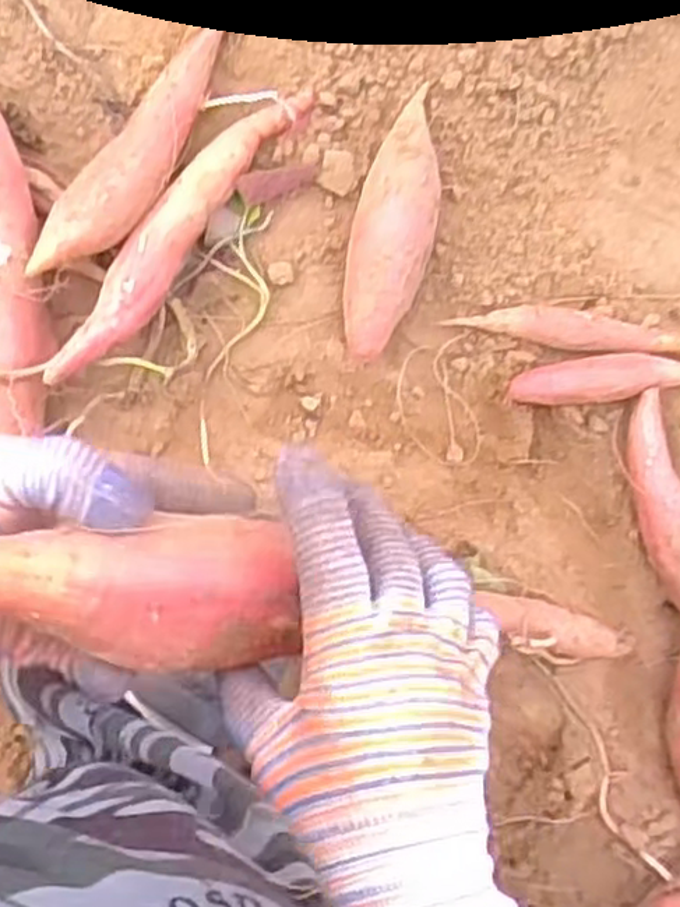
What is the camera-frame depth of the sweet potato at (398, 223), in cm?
55.4
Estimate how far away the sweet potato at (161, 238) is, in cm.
55.1
